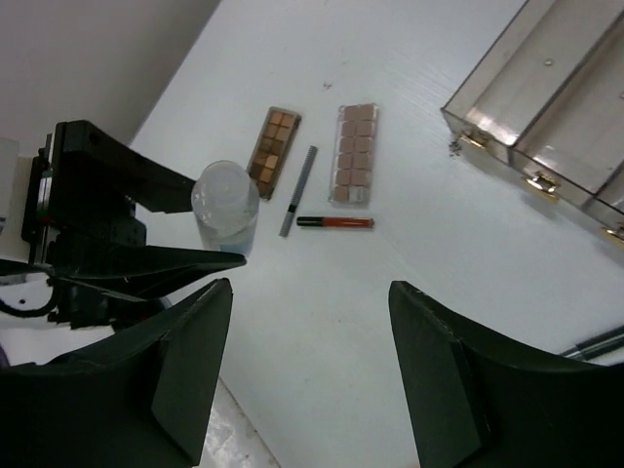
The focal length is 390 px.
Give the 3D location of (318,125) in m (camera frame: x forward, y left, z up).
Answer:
(0.526, -0.013, 0.146)

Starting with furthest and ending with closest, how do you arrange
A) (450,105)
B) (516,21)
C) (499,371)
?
(516,21), (450,105), (499,371)

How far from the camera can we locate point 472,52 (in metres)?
0.440

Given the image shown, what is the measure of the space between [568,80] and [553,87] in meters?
0.058

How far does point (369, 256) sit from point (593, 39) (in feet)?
1.059

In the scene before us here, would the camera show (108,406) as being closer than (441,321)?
Yes

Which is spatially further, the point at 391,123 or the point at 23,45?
the point at 23,45

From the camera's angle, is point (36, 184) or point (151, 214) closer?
point (36, 184)

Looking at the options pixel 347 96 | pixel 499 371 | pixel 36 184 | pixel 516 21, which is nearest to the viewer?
pixel 499 371

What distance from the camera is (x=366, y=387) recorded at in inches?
17.76

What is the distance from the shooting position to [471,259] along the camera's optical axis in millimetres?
414

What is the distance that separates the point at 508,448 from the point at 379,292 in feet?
1.309

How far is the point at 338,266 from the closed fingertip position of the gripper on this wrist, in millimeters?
340

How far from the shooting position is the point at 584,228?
36.9 centimetres

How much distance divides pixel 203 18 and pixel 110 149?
0.613 metres

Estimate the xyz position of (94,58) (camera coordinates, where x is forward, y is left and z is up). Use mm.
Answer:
(650, 367, 298)

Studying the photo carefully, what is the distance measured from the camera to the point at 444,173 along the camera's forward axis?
43.9cm

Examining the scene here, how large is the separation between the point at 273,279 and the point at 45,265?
0.340 meters

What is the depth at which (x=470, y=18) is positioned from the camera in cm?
44.6

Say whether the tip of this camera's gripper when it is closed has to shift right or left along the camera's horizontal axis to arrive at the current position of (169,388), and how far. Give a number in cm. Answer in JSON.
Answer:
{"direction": "left", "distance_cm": 3.2}

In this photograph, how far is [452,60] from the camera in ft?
1.474

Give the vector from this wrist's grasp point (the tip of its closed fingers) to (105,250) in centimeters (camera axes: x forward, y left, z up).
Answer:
(7.0, 11.7, 1.1)

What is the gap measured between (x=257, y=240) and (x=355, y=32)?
0.314 meters

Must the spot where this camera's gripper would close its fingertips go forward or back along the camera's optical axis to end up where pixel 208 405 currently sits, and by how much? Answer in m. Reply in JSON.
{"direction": "back", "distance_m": 0.030}

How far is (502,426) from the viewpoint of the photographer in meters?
0.061

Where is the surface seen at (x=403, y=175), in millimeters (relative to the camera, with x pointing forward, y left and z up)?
(461, -113, 67)

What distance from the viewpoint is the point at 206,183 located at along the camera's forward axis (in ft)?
0.710
